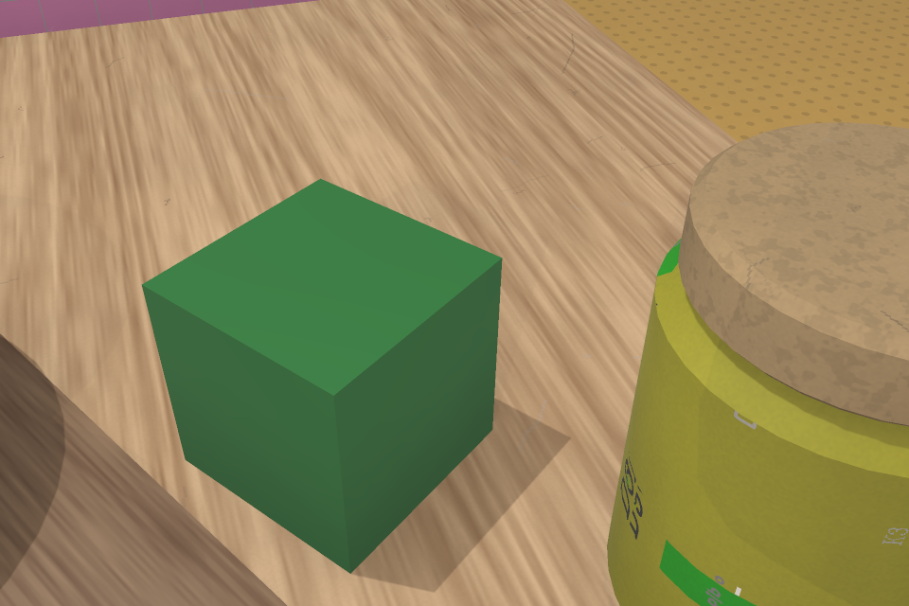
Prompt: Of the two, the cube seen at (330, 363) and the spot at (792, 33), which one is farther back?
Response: spot at (792, 33)

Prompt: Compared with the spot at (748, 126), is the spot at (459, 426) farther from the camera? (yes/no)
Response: no

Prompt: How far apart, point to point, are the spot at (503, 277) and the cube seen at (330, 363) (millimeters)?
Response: 120

